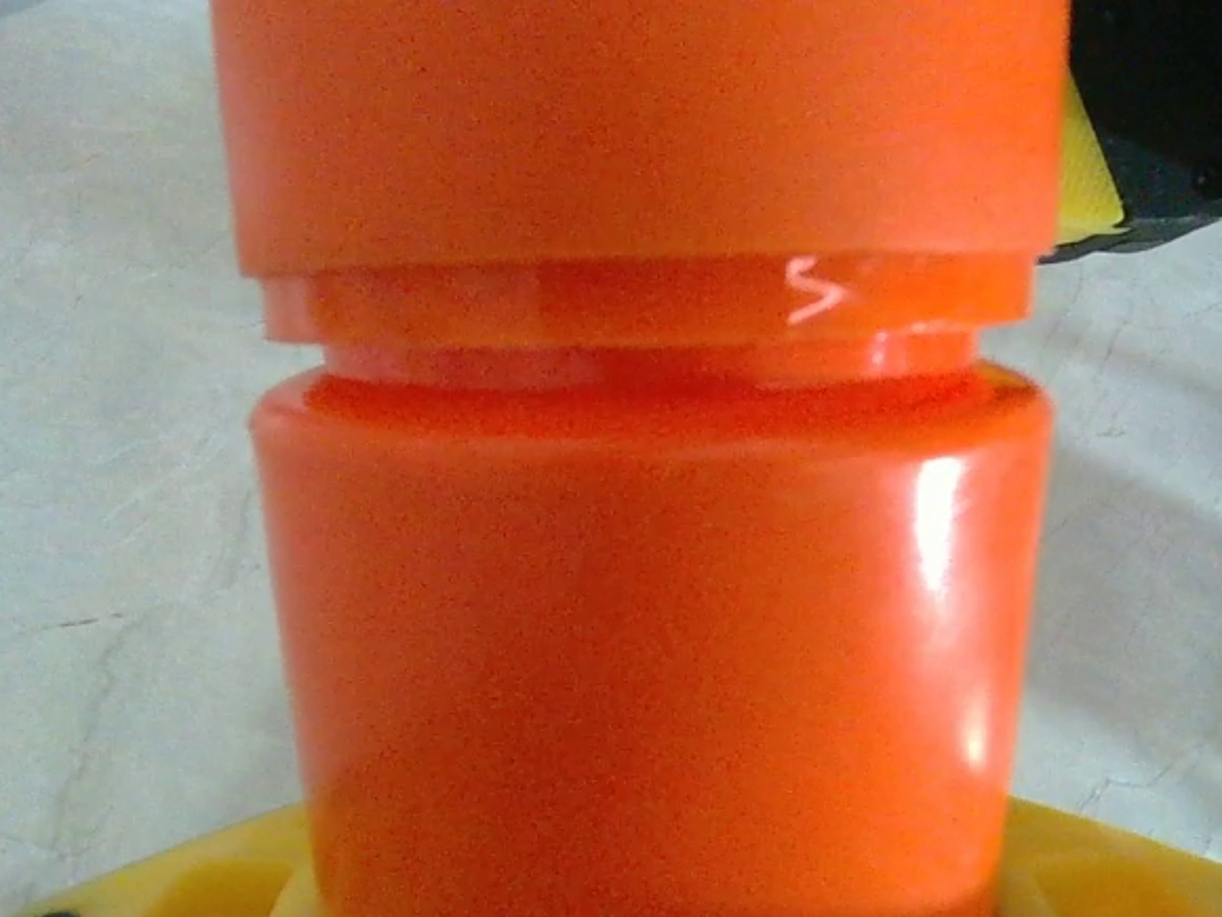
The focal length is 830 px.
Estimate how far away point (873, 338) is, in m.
0.052
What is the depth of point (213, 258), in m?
0.321
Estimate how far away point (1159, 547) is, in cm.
33.3
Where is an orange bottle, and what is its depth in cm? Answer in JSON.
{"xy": [654, 483], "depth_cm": 4.7}
